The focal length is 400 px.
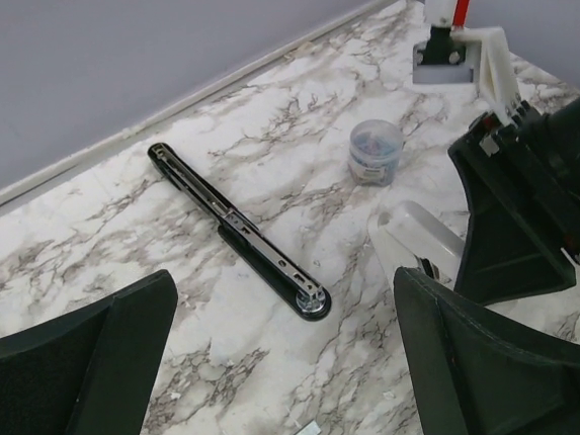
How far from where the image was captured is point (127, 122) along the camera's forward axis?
1.807ft

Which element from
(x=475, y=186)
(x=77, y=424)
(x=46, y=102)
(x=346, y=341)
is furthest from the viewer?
(x=46, y=102)

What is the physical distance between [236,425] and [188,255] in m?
0.18

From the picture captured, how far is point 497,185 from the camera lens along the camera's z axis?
8.18 inches

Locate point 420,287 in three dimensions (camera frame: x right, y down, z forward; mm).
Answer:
(39, 21, 118)

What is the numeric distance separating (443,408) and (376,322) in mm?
293

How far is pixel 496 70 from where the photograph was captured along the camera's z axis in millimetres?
207

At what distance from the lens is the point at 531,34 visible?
596mm

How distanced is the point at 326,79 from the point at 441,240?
381 mm

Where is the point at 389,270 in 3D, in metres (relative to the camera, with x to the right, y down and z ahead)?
(0.075, 0.040, 0.296)

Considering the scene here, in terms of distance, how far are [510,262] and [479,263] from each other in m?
0.02

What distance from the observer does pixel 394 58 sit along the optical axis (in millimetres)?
598

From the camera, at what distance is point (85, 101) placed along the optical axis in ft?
1.63

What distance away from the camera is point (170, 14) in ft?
1.62

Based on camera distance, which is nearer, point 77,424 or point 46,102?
point 77,424

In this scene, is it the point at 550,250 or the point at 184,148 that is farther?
the point at 184,148

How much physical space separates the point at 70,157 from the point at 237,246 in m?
0.27

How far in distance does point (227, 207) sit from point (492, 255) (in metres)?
0.28

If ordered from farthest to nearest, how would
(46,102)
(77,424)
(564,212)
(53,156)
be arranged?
1. (53,156)
2. (46,102)
3. (564,212)
4. (77,424)

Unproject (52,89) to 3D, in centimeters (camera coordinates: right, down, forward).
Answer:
(-27.2, -14.6, 46.3)

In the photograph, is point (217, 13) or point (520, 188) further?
point (217, 13)

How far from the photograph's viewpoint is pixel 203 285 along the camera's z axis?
0.41m

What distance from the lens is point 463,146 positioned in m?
0.21
